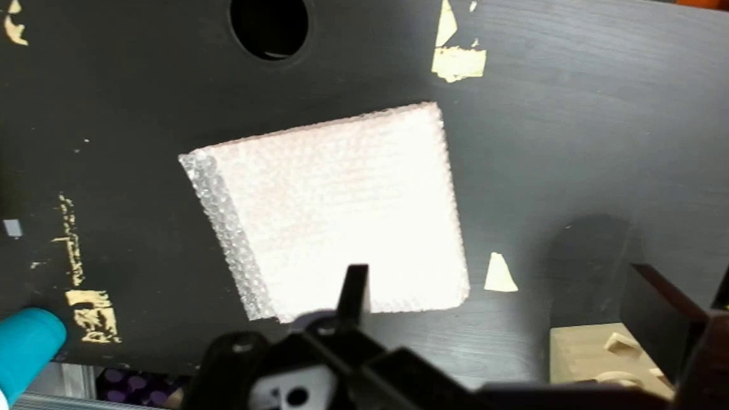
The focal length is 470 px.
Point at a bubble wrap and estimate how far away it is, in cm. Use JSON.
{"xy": [327, 196], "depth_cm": 49.4}
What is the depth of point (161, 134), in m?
0.480
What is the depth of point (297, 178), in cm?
48.8
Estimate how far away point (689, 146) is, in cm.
49.2
